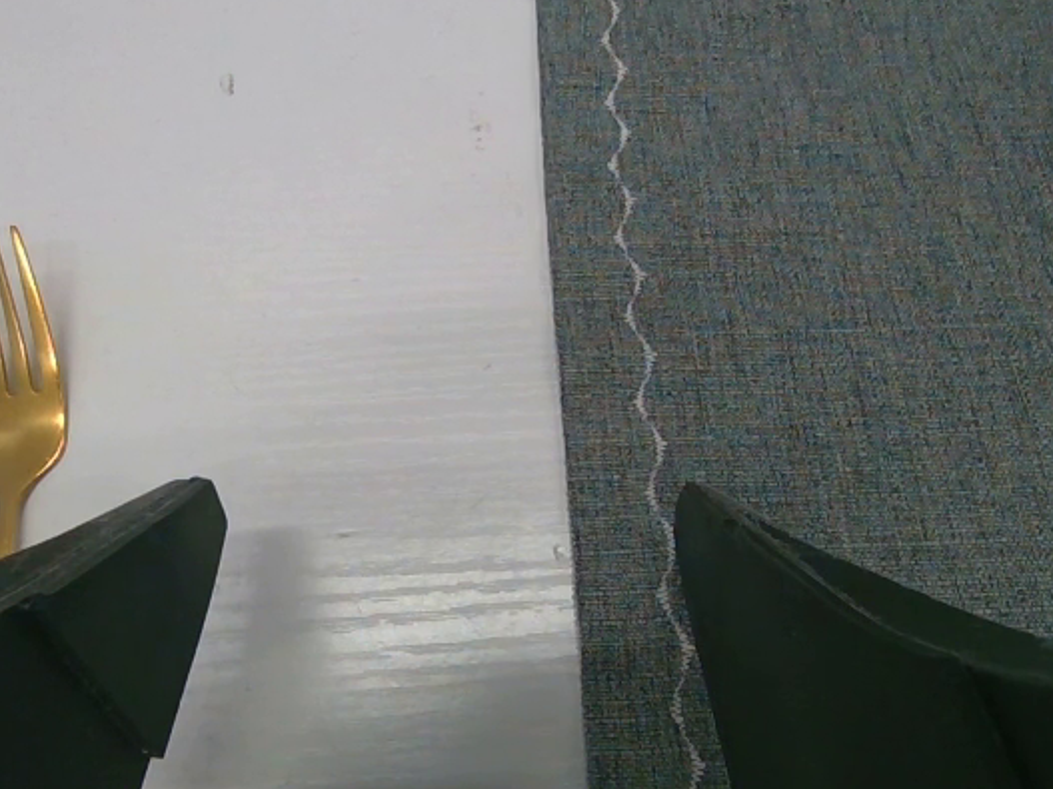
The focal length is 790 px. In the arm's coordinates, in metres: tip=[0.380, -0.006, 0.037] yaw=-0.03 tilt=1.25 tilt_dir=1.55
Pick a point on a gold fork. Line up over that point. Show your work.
Gold fork: at (16, 412)
Spot straight below the gripper: (453, 529)
Offset right in the picture ≈ -0.106 m
Offset up in the picture ≈ 0.027 m
Picture right, in the arm's axes = (cos(yaw), sin(yaw)) = (cos(-0.03), sin(-0.03)) = (1.000, -0.030)
Picture up, in the arm's axes = (-sin(yaw), cos(yaw)) = (0.030, 1.000)
Move = offset right × picture right + offset up × picture up = -0.106 × (1.000, -0.030) + 0.027 × (0.030, 1.000) = (-0.105, 0.030) m
New position = tip + move = (0.380, -0.006) + (-0.105, 0.030) = (0.275, 0.024) m
Length of the move = √((-0.105)² + 0.030²) = 0.109 m
Already lined up (within 0.02 m)? 0.109 ≥ 0.02, so no
